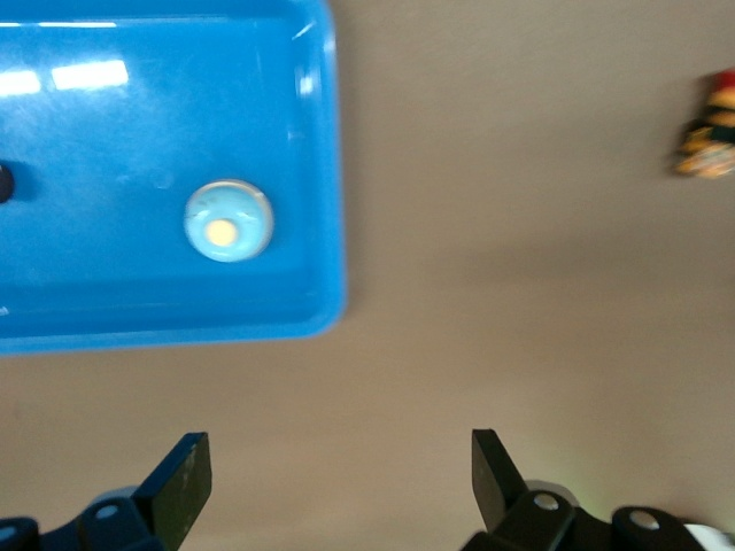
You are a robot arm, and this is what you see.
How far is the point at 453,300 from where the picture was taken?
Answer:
The camera is 16.0 in from the point at 453,300.
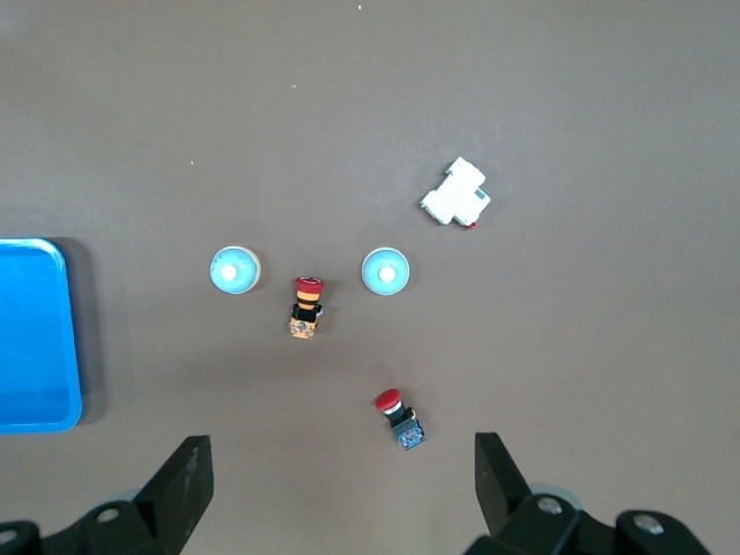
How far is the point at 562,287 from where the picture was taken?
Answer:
The camera is 24.1 in from the point at 562,287.
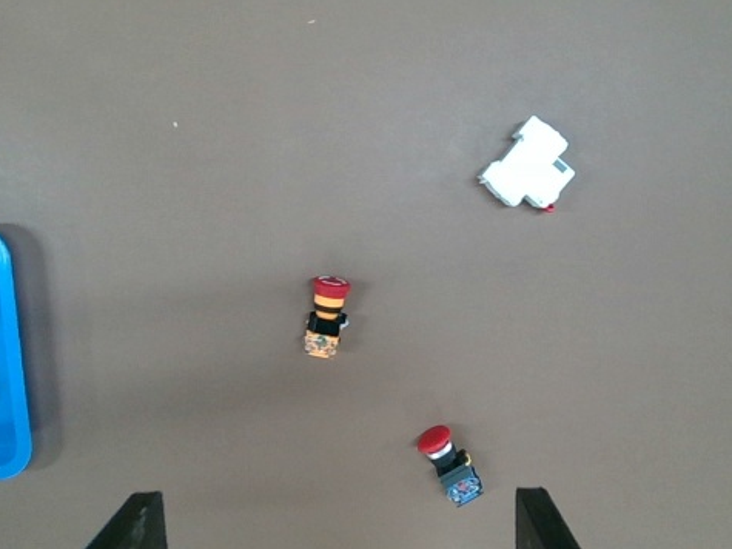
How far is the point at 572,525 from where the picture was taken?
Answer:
The camera is 25.0 in from the point at 572,525.
